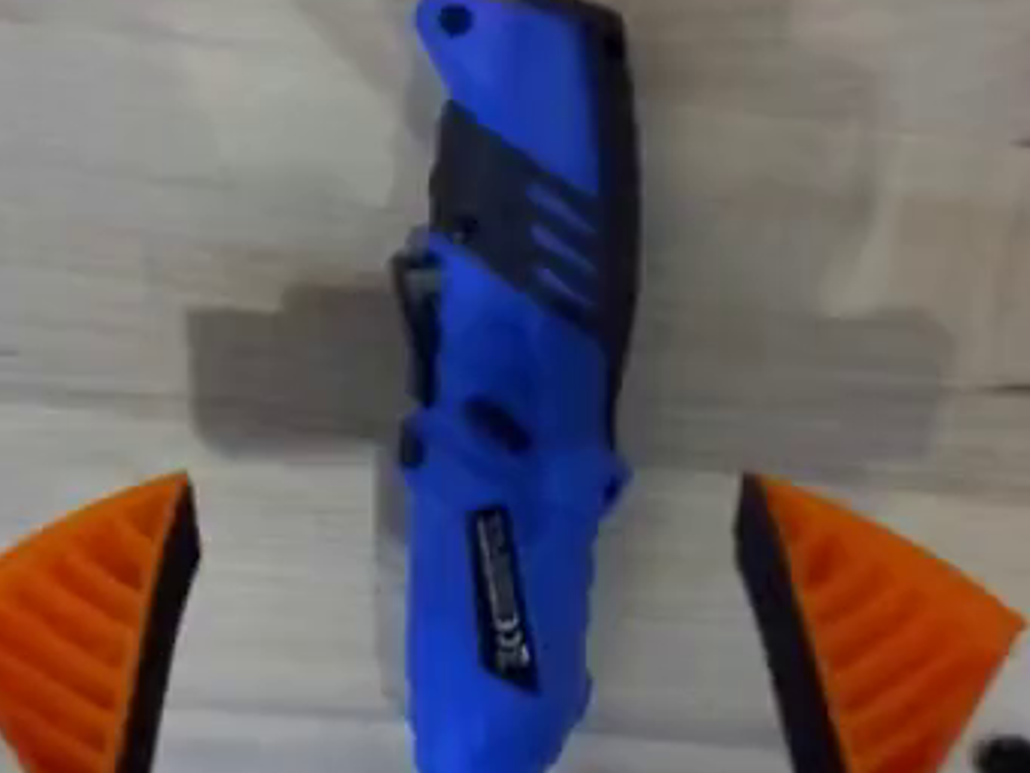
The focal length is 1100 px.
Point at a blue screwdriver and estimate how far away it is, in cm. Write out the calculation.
Location: (518, 276)
Edges: (410, 417), (615, 428)
Apparent size = √((615 - 410)² + (428 - 417)²) = 205 px
Real size ≈ 4.7 cm
Depth = focal length × real size / apparent size = 1100 × 4.7 / 205 = 25.2 cm
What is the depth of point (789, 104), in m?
0.256
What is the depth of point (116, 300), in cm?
26.8
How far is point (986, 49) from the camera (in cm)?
25.2
